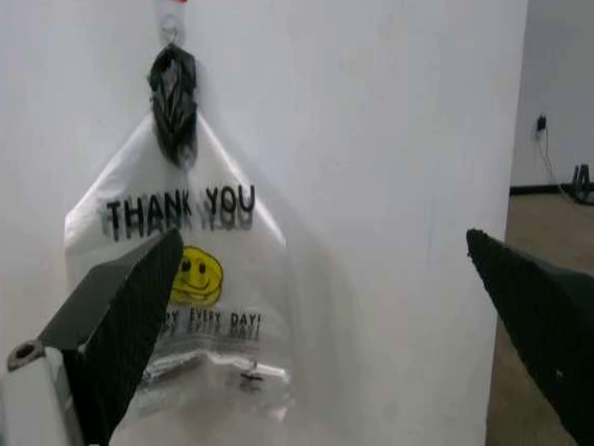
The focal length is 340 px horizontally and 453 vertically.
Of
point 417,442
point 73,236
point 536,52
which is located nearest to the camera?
point 73,236

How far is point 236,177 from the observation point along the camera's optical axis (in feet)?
1.577

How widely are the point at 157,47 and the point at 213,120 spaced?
112 mm

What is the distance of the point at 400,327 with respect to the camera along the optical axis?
0.569 metres

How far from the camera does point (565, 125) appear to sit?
2.438 meters

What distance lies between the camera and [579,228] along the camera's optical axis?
211.5cm

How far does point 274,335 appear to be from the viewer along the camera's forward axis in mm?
500

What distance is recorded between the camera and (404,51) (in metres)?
0.495

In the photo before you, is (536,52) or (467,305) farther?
(536,52)

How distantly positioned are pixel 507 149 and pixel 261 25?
15.51 inches

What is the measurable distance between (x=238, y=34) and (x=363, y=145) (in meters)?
0.220

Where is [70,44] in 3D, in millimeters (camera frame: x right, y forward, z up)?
(-336, 490, 198)

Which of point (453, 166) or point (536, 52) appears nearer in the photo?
point (453, 166)

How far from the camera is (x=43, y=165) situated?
52.3 cm

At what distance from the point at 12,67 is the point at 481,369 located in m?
0.839

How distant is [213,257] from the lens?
511mm

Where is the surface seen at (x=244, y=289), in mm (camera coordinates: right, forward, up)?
(-78, 503, -75)

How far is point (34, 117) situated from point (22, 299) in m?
0.238

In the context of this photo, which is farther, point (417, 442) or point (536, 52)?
point (536, 52)

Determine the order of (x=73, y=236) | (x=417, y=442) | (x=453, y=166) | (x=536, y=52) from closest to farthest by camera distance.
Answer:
(x=73, y=236) < (x=453, y=166) < (x=417, y=442) < (x=536, y=52)

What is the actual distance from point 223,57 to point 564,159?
2.834 m

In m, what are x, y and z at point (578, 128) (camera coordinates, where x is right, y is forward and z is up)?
(1.993, 2.441, 0.497)

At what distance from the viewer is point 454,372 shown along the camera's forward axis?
58.6 cm
